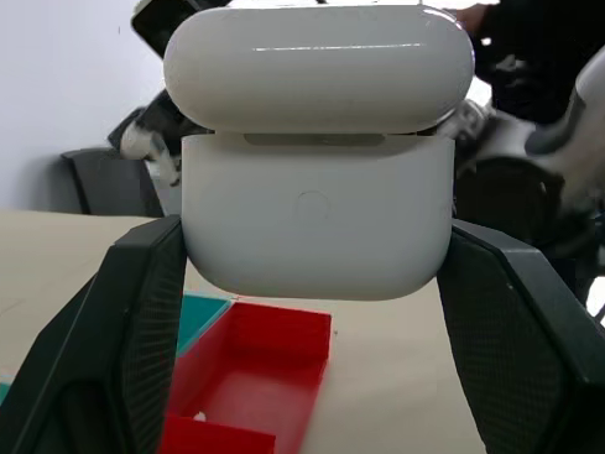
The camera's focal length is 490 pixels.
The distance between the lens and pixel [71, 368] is 5.9 cm.
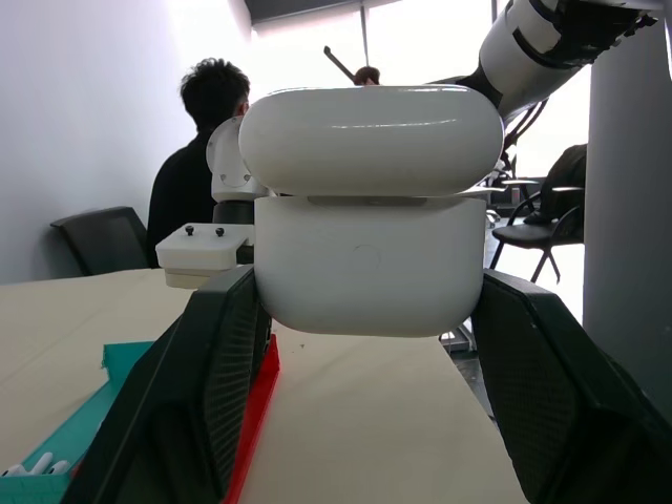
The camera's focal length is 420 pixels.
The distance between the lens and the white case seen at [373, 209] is 8.5 cm.
